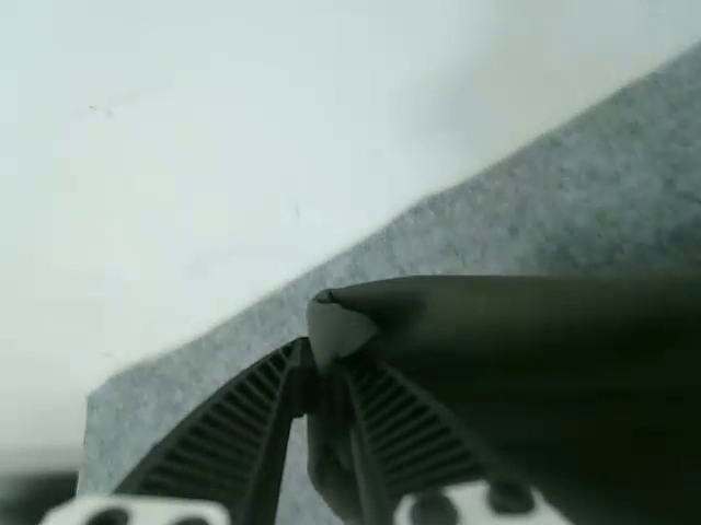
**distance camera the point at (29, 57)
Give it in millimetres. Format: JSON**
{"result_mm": 227}

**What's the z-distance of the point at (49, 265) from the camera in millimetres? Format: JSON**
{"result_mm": 341}

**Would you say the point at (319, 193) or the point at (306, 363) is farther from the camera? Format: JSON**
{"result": "point at (319, 193)"}

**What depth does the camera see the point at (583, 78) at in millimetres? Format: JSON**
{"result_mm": 283}

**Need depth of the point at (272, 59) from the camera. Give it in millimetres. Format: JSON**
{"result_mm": 250}

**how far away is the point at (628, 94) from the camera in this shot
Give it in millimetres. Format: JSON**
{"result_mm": 285}

